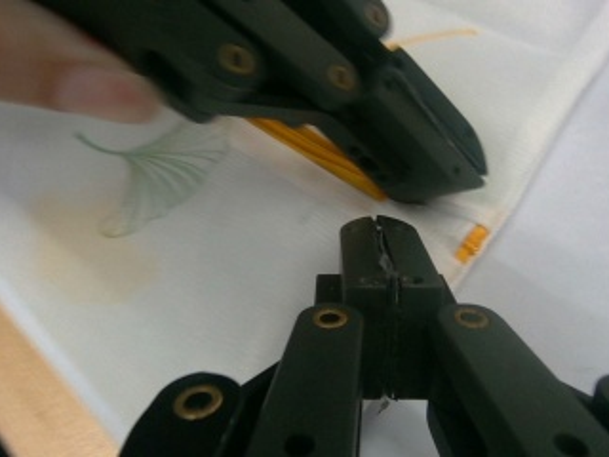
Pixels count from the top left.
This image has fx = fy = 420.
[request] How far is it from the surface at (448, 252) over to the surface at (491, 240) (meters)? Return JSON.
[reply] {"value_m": 0.014}
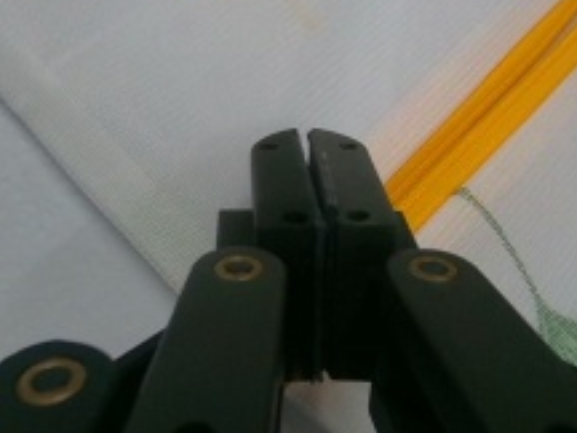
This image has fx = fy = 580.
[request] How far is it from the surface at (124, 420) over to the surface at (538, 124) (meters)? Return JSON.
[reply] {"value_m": 0.107}
